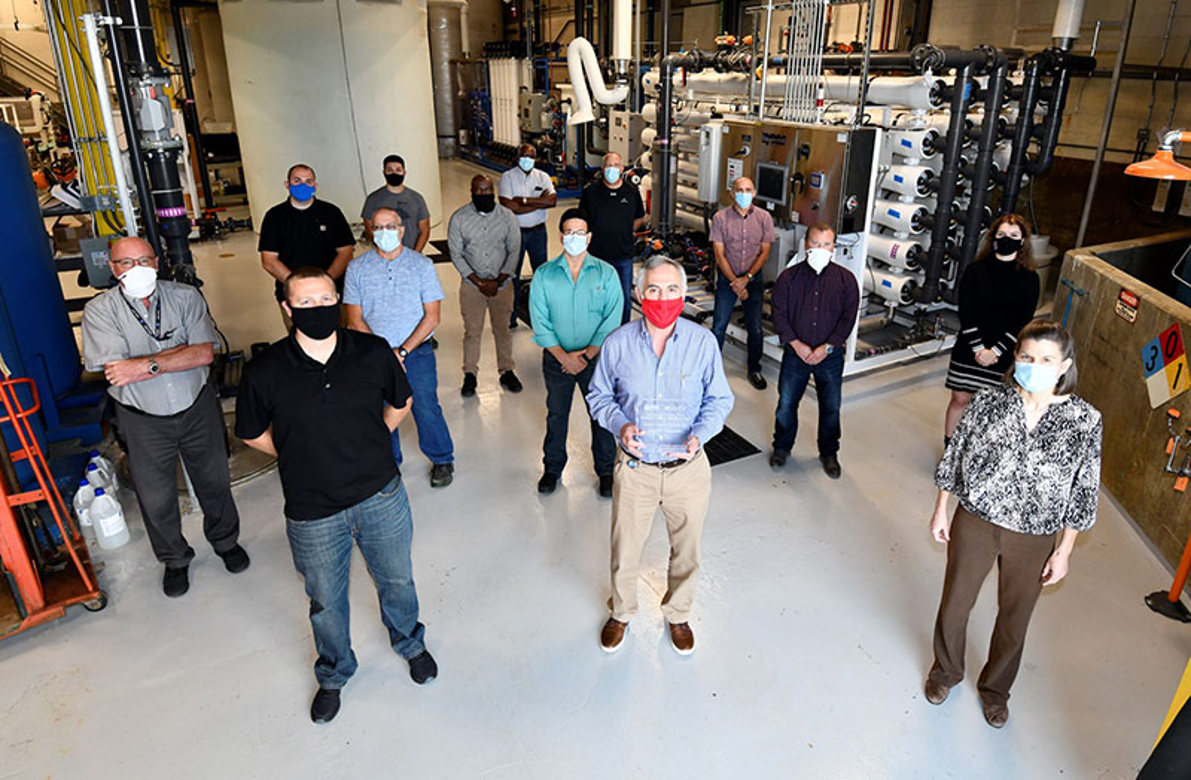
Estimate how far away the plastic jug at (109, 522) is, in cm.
412.1
